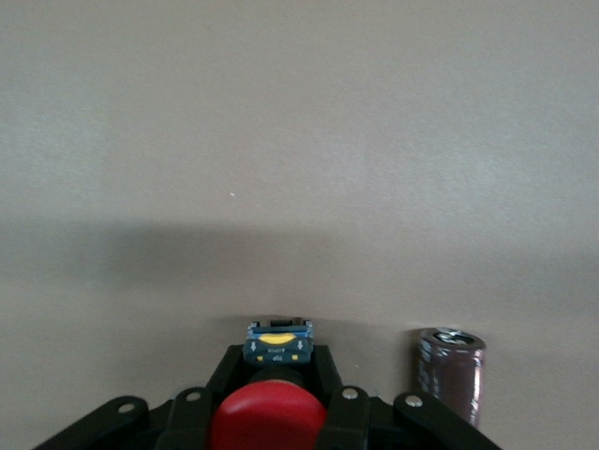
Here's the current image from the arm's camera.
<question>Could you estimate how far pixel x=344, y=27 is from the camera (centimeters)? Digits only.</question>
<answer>17</answer>
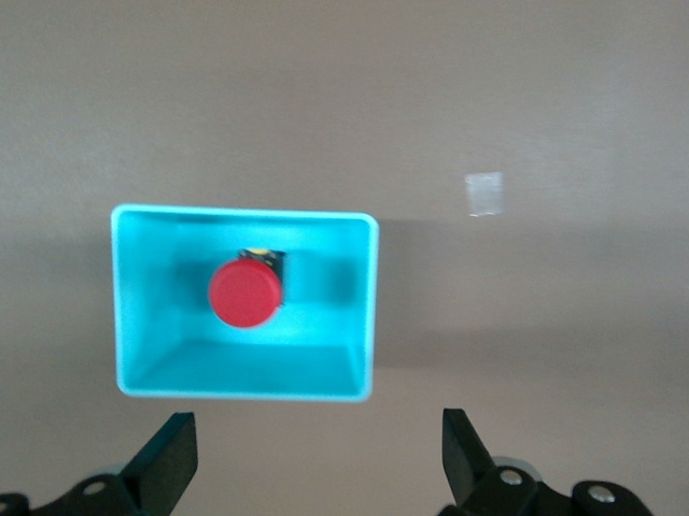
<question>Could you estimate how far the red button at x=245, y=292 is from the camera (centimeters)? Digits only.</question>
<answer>23</answer>
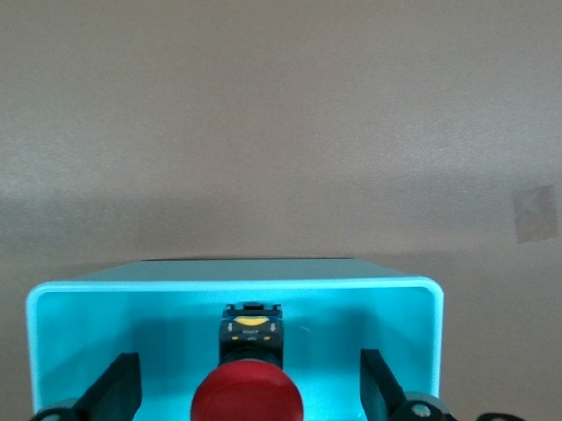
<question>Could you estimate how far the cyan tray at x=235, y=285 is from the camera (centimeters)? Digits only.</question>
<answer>14</answer>
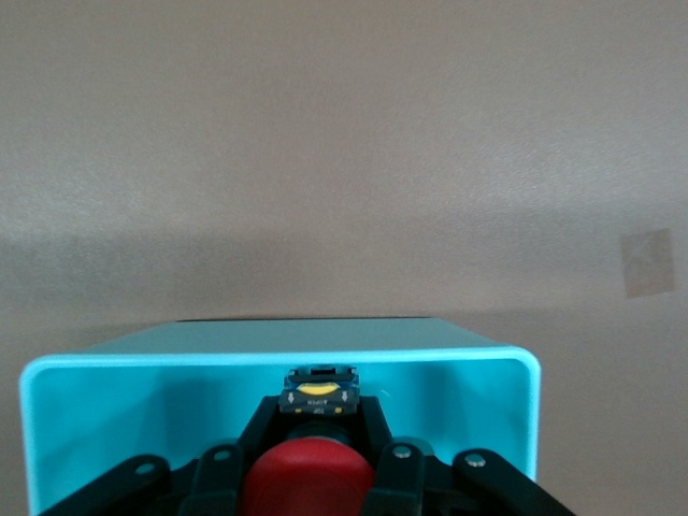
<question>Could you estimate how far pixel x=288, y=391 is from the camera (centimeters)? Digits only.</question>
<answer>14</answer>
